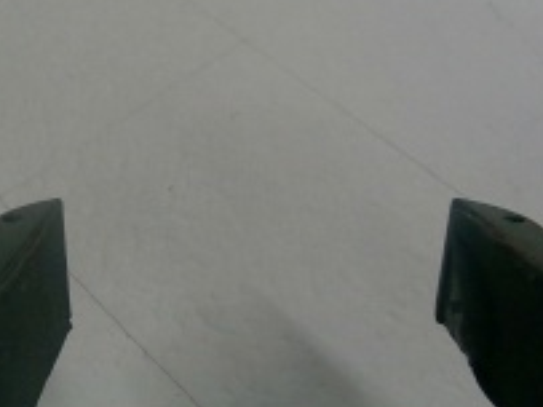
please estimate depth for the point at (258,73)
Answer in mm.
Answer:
Somewhere near 177 mm.
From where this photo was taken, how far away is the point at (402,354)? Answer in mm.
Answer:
I'd estimate 136 mm.
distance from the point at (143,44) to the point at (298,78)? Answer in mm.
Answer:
About 48 mm.
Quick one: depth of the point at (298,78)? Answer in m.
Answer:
About 0.180 m.
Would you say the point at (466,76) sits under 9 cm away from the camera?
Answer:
no
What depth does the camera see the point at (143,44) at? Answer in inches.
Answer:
That's 6.9 in.
